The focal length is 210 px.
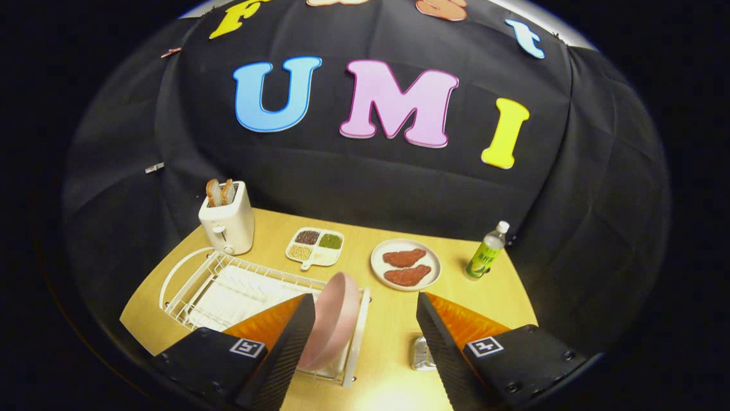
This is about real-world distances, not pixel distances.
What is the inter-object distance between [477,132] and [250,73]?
79.8 cm

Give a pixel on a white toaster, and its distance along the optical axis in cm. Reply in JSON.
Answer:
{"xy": [228, 222], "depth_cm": 42.6}

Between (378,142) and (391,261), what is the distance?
1.347ft

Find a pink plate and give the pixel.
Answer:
(334, 319)

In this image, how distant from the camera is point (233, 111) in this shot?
22.30 inches

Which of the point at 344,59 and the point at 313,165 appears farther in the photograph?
the point at 313,165

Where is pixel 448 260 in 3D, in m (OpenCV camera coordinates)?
(0.254, 0.191, 0.585)

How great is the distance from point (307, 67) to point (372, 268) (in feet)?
2.33

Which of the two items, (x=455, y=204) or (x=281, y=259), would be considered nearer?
(x=281, y=259)

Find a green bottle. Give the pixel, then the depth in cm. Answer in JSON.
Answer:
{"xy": [486, 251], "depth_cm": 45.8}

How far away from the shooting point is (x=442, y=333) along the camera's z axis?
0.268 feet

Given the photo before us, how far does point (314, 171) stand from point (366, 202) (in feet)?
0.72

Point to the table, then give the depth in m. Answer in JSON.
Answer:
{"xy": [390, 332], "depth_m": 0.357}

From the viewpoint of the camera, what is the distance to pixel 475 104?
537mm

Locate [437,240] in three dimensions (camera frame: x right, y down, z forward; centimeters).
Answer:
(24.4, 13.6, 67.1)

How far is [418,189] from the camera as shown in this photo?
0.71 meters

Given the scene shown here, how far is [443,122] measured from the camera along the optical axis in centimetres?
58.2

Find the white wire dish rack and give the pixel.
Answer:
[223, 287]

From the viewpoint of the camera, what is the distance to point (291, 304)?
0.380ft

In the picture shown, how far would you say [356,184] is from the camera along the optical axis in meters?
0.71

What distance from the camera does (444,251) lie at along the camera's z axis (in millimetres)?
625

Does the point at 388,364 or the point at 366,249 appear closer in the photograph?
the point at 388,364
